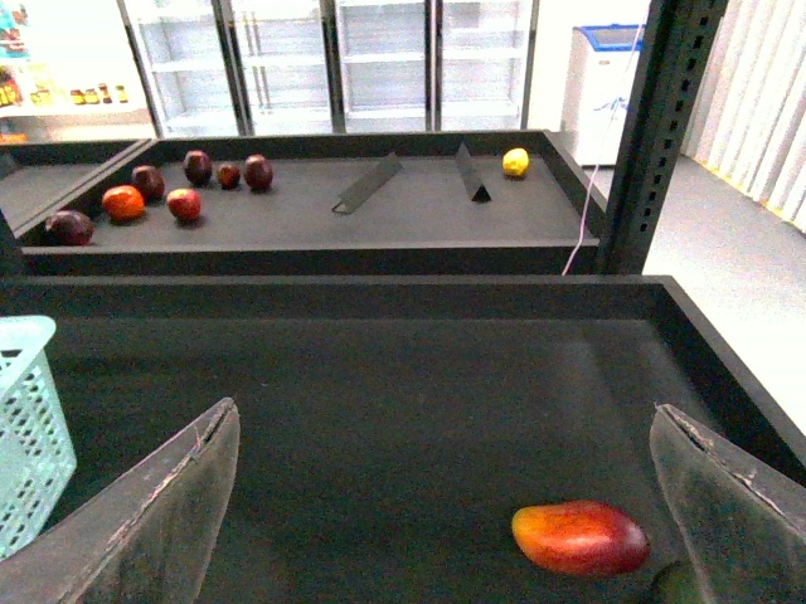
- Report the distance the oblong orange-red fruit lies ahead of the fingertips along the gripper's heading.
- 0.213 m
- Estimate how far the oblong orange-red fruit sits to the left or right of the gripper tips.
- 0.154 m to the right
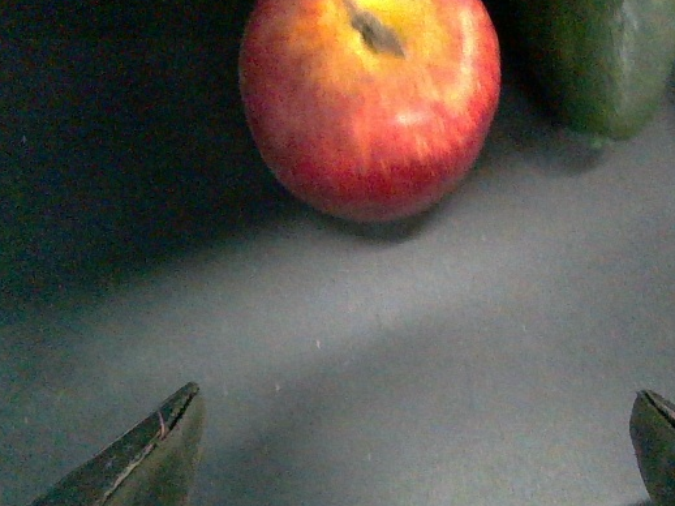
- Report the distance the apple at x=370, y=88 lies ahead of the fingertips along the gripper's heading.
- 0.055 m
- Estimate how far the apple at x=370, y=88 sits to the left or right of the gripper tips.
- 0.009 m to the left
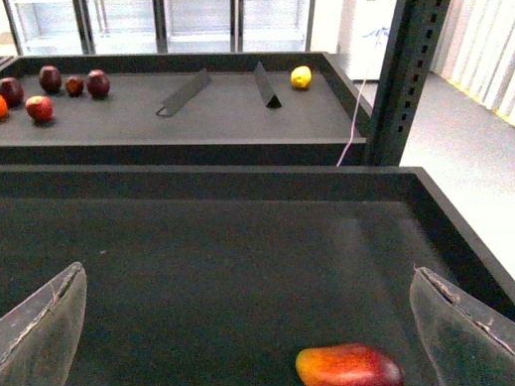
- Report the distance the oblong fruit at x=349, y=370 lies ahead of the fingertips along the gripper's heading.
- 0.217 m
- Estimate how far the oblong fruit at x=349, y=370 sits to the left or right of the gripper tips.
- 0.148 m to the right
